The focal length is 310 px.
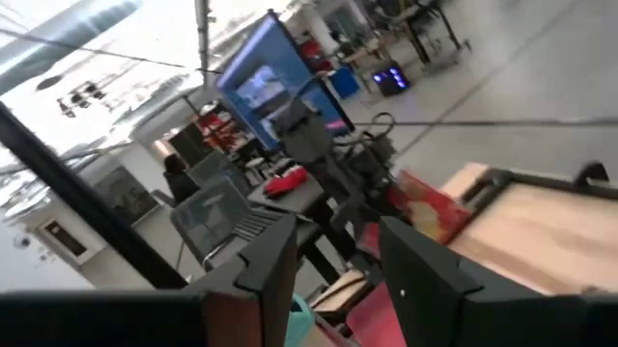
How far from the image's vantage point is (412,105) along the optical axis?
169.51 inches

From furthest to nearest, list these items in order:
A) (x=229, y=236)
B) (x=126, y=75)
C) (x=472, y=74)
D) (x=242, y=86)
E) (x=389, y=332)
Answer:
(x=126, y=75) → (x=472, y=74) → (x=229, y=236) → (x=242, y=86) → (x=389, y=332)

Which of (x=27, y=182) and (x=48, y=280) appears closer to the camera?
(x=48, y=280)

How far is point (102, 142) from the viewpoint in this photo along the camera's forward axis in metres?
4.32

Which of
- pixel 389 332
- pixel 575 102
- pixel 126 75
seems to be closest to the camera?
pixel 389 332

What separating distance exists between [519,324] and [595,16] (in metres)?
4.63

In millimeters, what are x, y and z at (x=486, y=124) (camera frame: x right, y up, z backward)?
(1608, 464, -2833)

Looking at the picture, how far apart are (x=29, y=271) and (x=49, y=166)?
3.82m

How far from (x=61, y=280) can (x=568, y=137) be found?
4.90 meters

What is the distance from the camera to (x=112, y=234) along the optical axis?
0.52 meters

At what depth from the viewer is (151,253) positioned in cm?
55.2

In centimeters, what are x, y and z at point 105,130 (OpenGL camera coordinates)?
(-282.8, 62.8, -432.1)

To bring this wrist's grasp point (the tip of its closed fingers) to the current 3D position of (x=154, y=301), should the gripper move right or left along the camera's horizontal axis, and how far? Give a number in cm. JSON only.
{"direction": "left", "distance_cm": 2.8}

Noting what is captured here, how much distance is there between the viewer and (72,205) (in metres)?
0.49

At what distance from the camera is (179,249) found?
4.71 m

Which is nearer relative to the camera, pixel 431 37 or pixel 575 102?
pixel 575 102

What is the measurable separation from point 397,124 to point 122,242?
391.8 cm

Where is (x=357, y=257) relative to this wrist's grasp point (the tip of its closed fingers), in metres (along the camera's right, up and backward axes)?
(0.118, -0.199, -0.722)

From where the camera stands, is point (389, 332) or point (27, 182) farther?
point (27, 182)

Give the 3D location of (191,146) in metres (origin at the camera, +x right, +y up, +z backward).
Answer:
(-1.761, 0.431, -4.685)

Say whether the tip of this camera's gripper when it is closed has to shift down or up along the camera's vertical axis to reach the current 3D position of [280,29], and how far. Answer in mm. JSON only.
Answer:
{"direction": "up", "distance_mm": 422}

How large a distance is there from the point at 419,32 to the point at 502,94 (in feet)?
8.37

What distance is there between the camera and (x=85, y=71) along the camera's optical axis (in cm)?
408.4

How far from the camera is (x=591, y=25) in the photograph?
312.2cm

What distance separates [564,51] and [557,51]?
82mm

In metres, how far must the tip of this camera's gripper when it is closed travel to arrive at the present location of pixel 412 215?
0.39

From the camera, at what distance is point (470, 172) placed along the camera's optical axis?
2.952 feet
